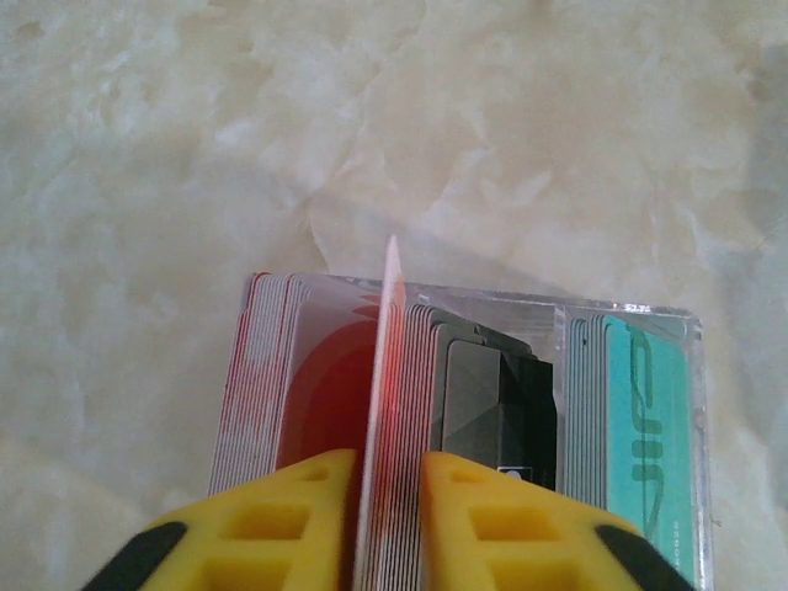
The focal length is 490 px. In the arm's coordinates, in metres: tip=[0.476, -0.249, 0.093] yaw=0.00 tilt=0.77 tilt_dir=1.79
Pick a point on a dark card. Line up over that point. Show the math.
Dark card: at (486, 400)
Where the gripper would land: (395, 474)
Gap right in the picture ~ 0.019 m
Gap up in the picture ~ 0.016 m
Picture right, in the arm's axes = (cos(yaw), sin(yaw)) = (cos(0.00), sin(0.00)) = (1.000, 0.000)
Picture up, in the arm's axes = (-sin(yaw), cos(yaw)) = (0.000, 1.000)
Move = gap right * picture right + gap up * picture up = 0.019 * (1.000, 0.000) + 0.016 * (0.000, 1.000) = (0.019, 0.016) m
Goal = tip + move = (0.476, -0.249) + (0.019, 0.016) = (0.495, -0.233) m
Length of the move = sqrt(0.019**2 + 0.016**2) = 0.025 m
Lined up before moving (within 0.02 m)? 0.025 >= 0.02, so no
